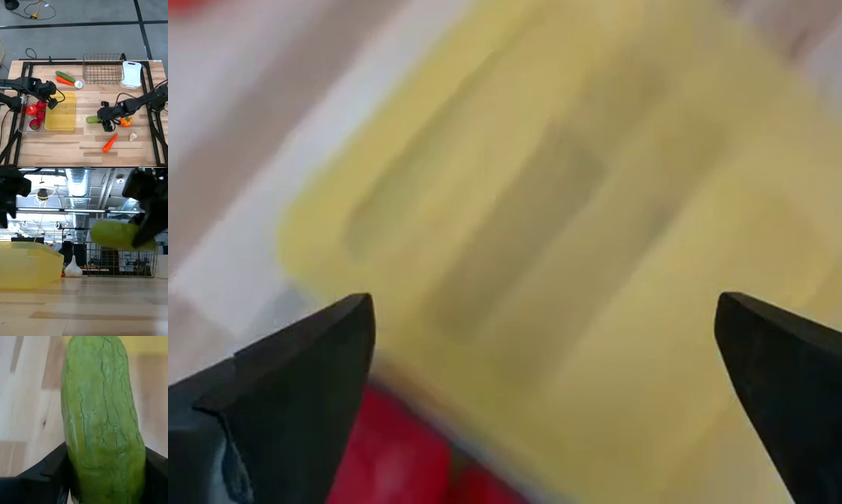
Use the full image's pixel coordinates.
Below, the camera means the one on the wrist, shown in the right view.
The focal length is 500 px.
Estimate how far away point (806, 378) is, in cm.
8.0
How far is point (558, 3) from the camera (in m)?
0.251
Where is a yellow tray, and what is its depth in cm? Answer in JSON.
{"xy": [620, 182], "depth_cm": 25.7}
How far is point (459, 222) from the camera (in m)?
0.248
